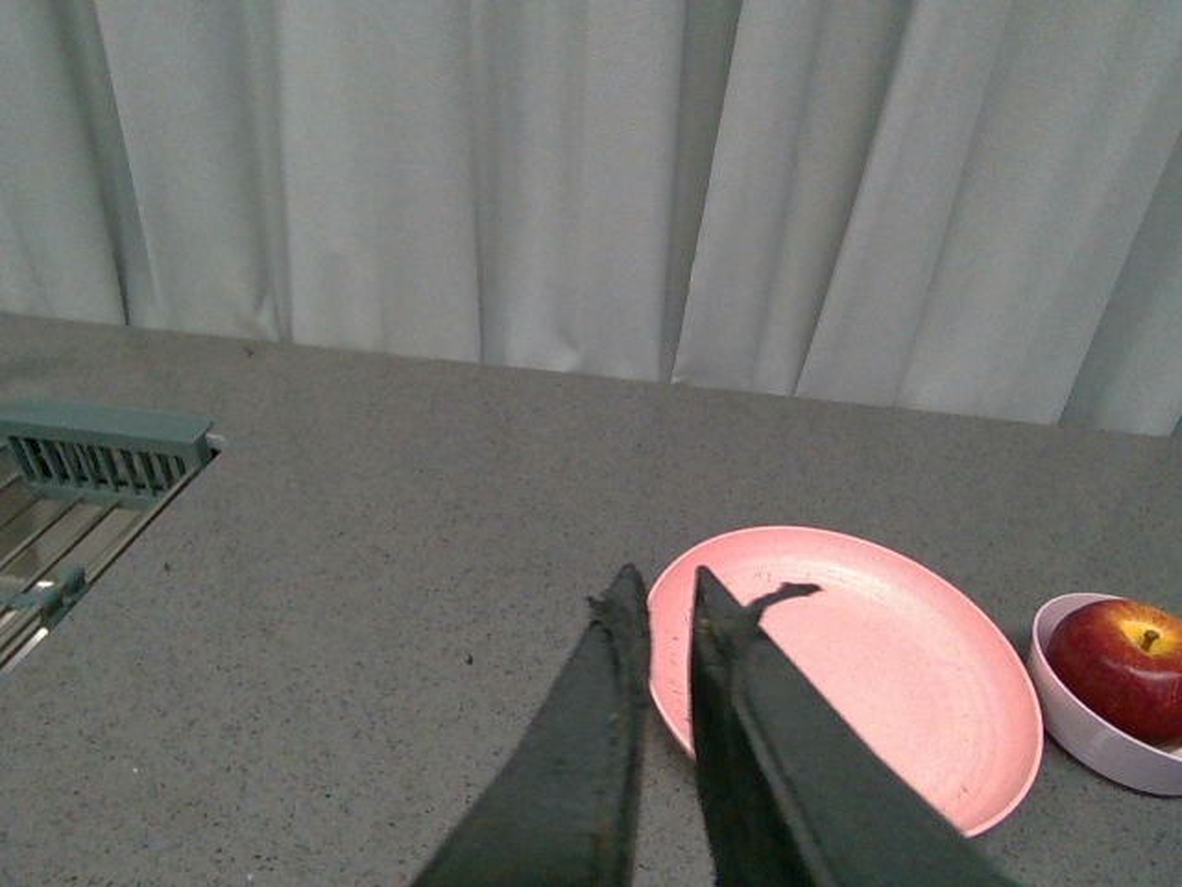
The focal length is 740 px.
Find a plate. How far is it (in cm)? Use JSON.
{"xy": [916, 669], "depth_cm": 45.4}
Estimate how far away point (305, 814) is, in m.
0.364
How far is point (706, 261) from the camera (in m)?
0.678
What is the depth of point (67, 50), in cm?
67.1
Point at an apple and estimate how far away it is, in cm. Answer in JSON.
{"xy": [1114, 651], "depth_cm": 39.6}
